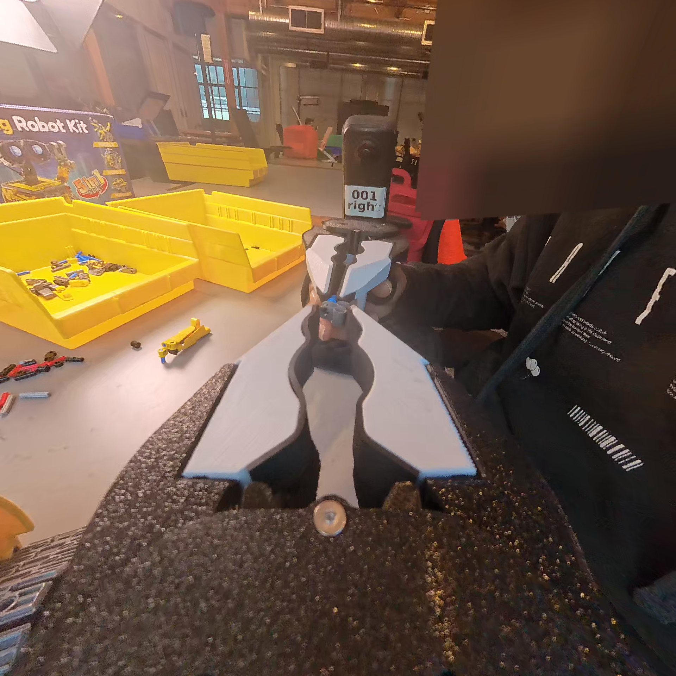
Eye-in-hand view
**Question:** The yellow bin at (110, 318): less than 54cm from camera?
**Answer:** yes

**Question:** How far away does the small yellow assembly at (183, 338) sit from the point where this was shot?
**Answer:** 33.0cm

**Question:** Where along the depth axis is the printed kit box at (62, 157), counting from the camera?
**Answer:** 50.1cm

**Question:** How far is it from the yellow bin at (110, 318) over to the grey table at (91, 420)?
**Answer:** 13.9cm

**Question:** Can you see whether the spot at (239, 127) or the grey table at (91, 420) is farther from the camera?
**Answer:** the spot at (239, 127)

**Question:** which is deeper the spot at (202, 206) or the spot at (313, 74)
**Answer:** the spot at (313, 74)

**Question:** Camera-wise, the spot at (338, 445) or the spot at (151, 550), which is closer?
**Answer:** the spot at (151, 550)

